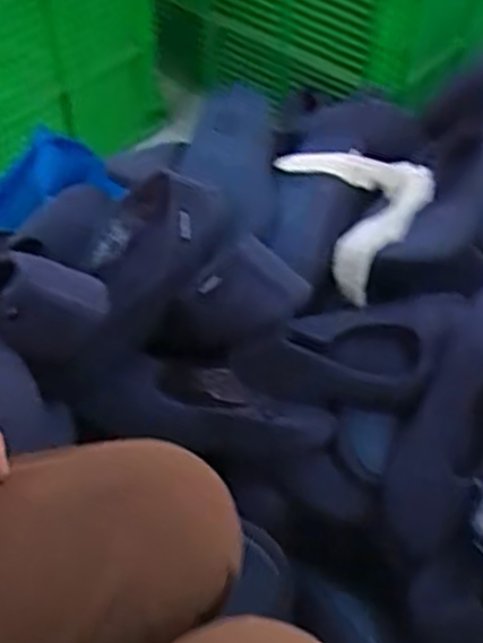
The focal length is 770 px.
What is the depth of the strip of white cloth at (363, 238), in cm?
76.5
